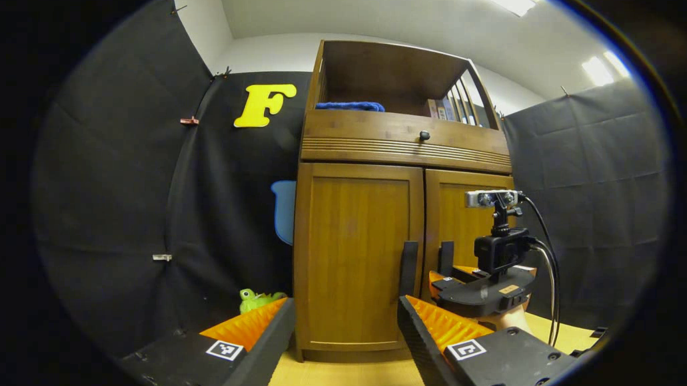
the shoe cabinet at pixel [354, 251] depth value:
435 millimetres
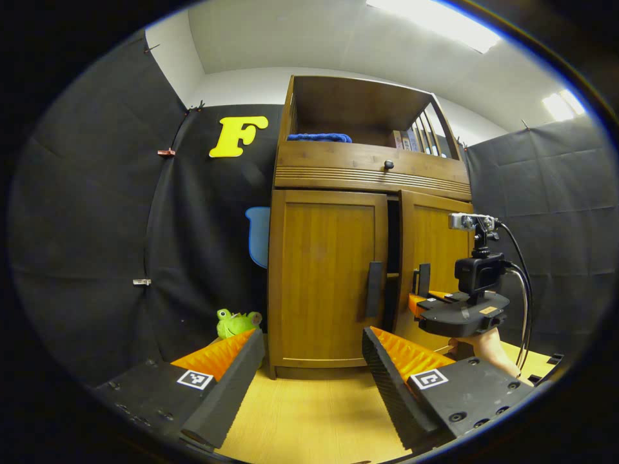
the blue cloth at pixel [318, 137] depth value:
556 millimetres
